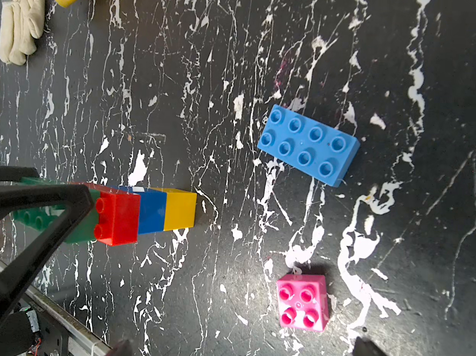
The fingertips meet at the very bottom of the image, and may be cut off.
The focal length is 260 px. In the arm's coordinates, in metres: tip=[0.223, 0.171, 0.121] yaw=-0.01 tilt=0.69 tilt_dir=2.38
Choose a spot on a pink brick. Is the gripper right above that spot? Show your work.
Pink brick: at (301, 290)
Spot straight below the gripper: (317, 286)
Gap right in the picture ≈ -0.011 m
Gap up in the picture ≈ -0.004 m
Picture right, in the arm's axes = (cos(yaw), sin(yaw)) = (cos(-0.01), sin(-0.01)) = (1.000, -0.010)
Picture up, in the arm's axes = (-sin(yaw), cos(yaw)) = (0.010, 1.000)
Move = gap right × picture right + gap up × picture up = -0.011 × (1.000, -0.010) + (-0.004) × (0.010, 1.000) = (-0.011, -0.004) m
New position = tip + move = (0.223, 0.171) + (-0.011, -0.004) = (0.212, 0.167) m
Distance to move = √((-0.011)² + (-0.004)²) = 0.012 m
Lined up (within 0.02 m)? 0.012 < 0.02, so yes
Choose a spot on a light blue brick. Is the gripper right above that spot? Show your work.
Light blue brick: at (314, 147)
Spot straight below the gripper: (317, 286)
Gap right in the picture ≈ -0.004 m
Gap up in the picture ≈ 0.087 m
Picture right, in the arm's axes = (cos(yaw), sin(yaw)) = (cos(-0.01), sin(-0.01)) = (1.000, -0.010)
Picture up, in the arm's axes = (-sin(yaw), cos(yaw)) = (0.010, 1.000)
Move = gap right × picture right + gap up × picture up = -0.004 × (1.000, -0.010) + 0.087 × (0.010, 1.000) = (-0.003, 0.087) m
New position = tip + move = (0.223, 0.171) + (-0.003, 0.087) = (0.220, 0.258) m
Distance to move = √((-0.003)² + 0.087²) = 0.087 m
Lined up (within 0.02 m)? 0.087 ≥ 0.02, so no
